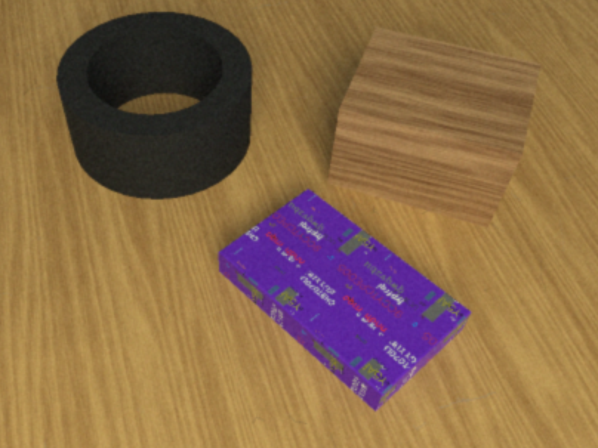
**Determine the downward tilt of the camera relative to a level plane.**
49°.

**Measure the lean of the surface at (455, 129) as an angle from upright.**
89°.

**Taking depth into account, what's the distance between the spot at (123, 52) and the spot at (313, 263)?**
18.0 centimetres.

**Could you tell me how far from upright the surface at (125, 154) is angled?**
0°.

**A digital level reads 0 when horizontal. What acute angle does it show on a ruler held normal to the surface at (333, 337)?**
89°.

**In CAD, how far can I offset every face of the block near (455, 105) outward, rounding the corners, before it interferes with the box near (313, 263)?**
2.5 centimetres.

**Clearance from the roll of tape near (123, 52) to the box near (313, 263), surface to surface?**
4.8 centimetres.

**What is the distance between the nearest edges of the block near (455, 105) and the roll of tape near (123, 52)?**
5.2 centimetres.

